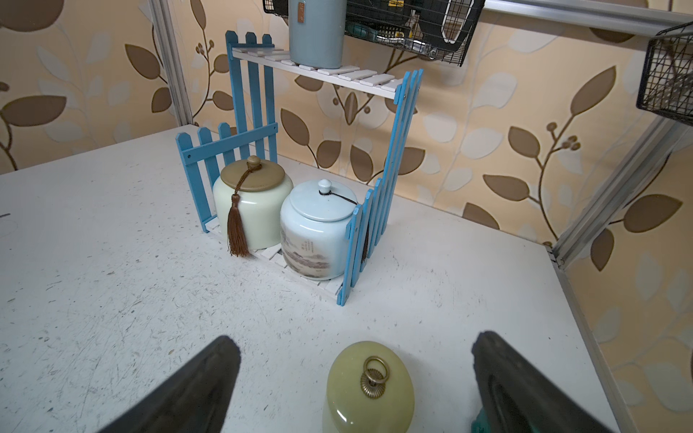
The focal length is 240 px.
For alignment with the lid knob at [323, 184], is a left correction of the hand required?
Yep.
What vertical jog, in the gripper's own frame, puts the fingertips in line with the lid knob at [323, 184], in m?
Down 0.030 m.
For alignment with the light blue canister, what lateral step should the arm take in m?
Left 0.050 m.
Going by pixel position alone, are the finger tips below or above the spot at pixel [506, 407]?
Above.
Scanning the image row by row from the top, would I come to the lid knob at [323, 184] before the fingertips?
Yep.
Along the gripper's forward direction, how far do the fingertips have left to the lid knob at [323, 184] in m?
Approx. 0.252 m.
